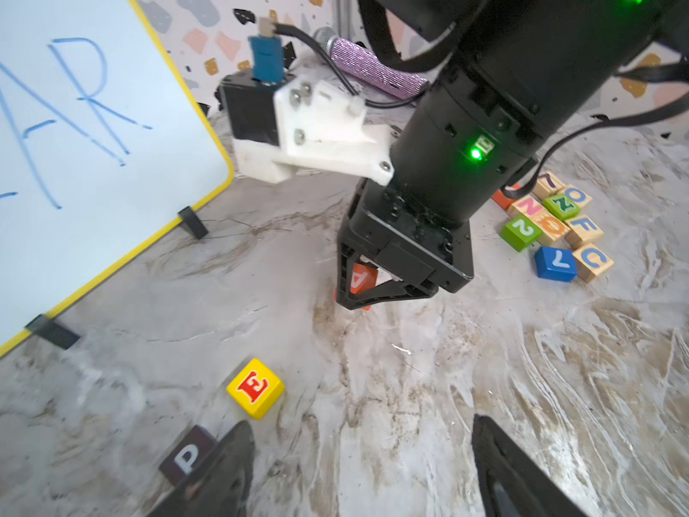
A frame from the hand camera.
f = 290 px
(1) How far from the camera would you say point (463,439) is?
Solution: 0.205 meters
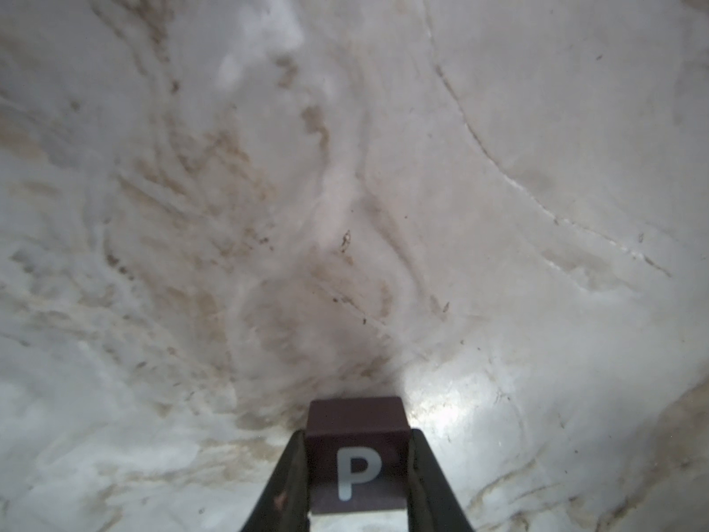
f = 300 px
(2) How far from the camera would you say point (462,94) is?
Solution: 0.083 meters
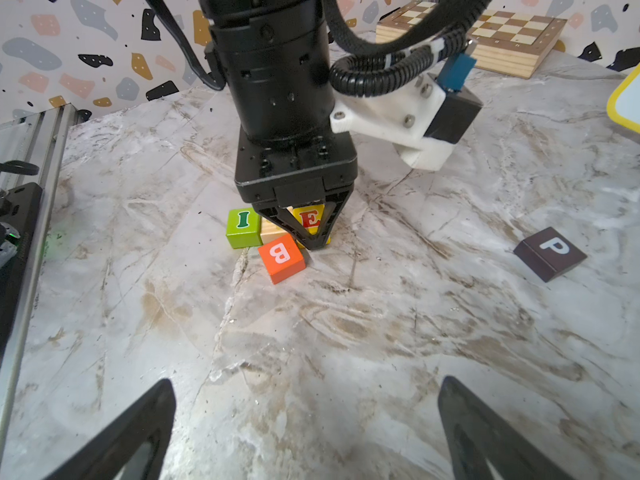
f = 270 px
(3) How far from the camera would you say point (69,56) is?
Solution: 0.400 meters
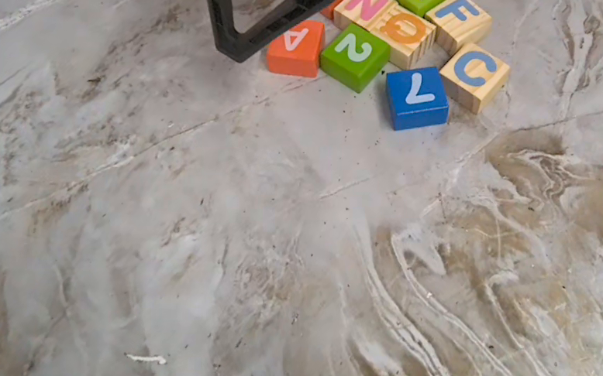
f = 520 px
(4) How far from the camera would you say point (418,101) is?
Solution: 0.278 meters
